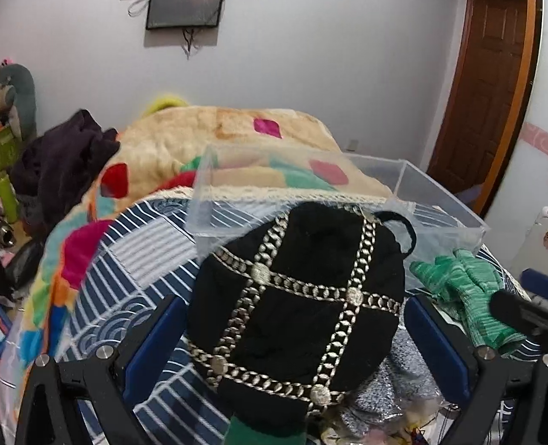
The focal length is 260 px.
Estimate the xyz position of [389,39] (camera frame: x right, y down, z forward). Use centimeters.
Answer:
(77.0, -128.5, 136.7)

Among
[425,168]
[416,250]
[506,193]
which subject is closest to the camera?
[416,250]

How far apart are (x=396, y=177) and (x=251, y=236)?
26.8 centimetres

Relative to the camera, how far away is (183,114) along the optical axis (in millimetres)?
699

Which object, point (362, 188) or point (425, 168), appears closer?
point (362, 188)

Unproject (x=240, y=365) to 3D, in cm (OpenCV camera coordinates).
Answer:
(-1.6, 6.2, 10.1)

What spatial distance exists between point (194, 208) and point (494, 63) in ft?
7.42

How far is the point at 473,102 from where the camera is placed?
1441 mm

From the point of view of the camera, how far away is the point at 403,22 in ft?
4.23

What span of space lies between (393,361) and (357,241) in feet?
0.22

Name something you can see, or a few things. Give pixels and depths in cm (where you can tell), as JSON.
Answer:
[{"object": "clear plastic box", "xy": [338, 199]}, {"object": "black knit hat", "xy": [296, 301], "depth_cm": 10.9}, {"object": "beige blanket", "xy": [219, 139]}]

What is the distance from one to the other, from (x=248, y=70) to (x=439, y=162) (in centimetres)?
173.5

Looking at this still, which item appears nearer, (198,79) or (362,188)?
(362,188)

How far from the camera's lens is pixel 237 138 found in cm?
64.6

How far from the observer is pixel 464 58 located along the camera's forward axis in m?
1.40

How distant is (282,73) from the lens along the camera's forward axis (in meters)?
1.38

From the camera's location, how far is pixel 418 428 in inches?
3.97

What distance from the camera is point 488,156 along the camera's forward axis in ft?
4.65
